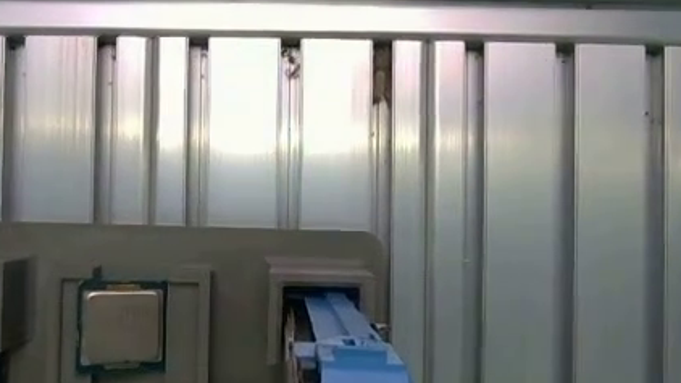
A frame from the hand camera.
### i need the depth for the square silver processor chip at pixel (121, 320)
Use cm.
25.7 centimetres

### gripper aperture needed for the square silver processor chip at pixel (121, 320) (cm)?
3.2 centimetres

